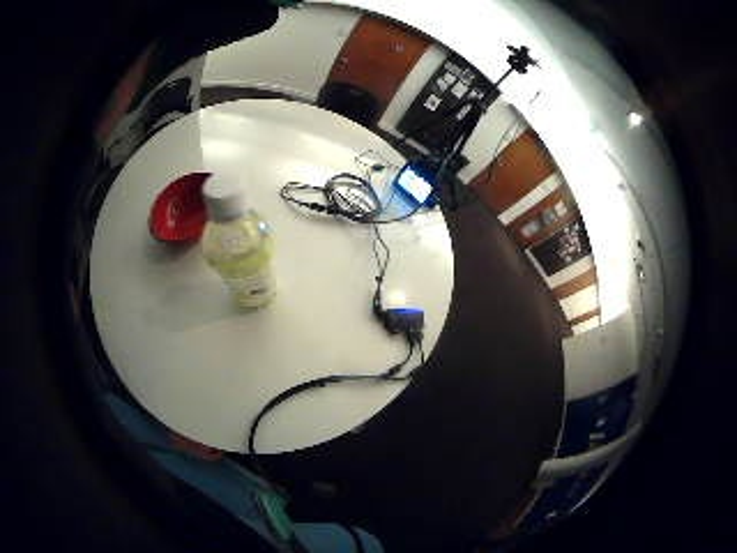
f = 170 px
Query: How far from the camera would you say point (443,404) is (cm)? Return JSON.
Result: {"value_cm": 112}
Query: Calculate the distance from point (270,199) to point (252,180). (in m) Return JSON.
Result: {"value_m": 0.08}
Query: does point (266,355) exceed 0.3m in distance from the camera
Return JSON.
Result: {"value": false}
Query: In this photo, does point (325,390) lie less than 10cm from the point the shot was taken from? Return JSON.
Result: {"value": false}
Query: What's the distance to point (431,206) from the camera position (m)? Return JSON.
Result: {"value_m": 0.59}
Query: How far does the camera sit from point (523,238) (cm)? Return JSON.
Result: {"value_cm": 357}
